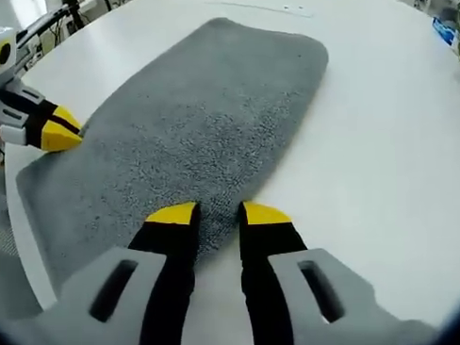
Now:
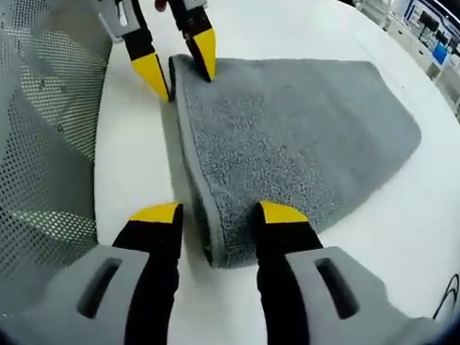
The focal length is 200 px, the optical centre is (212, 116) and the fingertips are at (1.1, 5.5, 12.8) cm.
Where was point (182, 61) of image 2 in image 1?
[26, 172]
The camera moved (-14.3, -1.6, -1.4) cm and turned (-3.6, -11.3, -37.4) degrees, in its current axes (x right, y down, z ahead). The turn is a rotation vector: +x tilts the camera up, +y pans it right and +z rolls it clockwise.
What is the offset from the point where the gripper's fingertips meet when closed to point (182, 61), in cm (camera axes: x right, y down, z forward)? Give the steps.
Match in image 1: (26, 172)
Lens distortion: too large to triangulate
Depth by eye ≈ 19.6 cm
Right of the camera ≈ -3.1 cm
Down from the camera ≈ -5.5 cm
From the fingertips = (right, down, depth) - fingertips = (-3.1, -5.5, 19.6) - (1.1, 5.5, 12.8) = (-4.2, -11.0, 6.8) cm
Would the fingertips close on that exact spot? no
